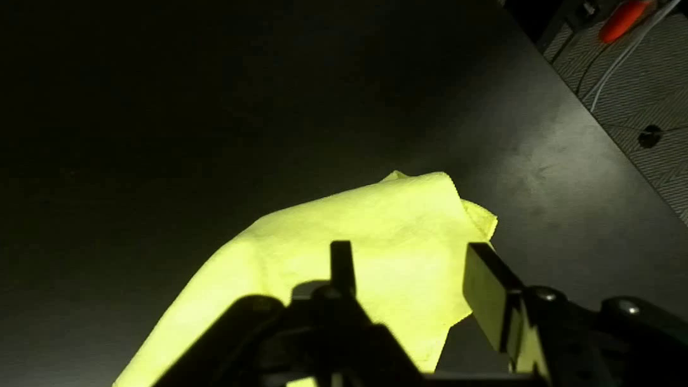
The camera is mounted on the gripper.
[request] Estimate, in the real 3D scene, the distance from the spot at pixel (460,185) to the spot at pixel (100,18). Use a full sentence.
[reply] The actual distance between the spot at pixel (460,185) and the spot at pixel (100,18) is close to 38.2 cm.
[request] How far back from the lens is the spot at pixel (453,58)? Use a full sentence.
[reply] The camera is separated from the spot at pixel (453,58) by 42.7 cm.
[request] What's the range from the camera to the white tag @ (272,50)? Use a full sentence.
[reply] This photo doesn't show any white tag.
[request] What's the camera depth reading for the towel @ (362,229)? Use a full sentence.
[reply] The distance between the lens and the towel @ (362,229) is 36.3 cm.
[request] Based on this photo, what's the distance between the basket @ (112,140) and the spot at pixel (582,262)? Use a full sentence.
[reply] The camera can't see the basket from here.
